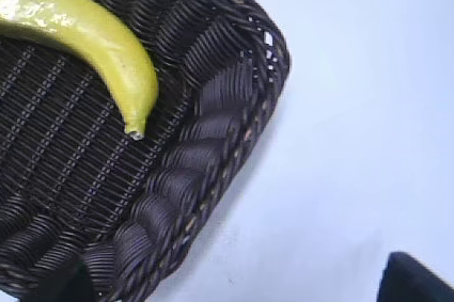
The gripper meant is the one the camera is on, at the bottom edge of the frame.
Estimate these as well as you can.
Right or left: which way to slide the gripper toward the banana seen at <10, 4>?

Left.

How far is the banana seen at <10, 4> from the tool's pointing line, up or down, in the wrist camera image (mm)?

43 mm up.

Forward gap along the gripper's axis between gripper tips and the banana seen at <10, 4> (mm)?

~247 mm.

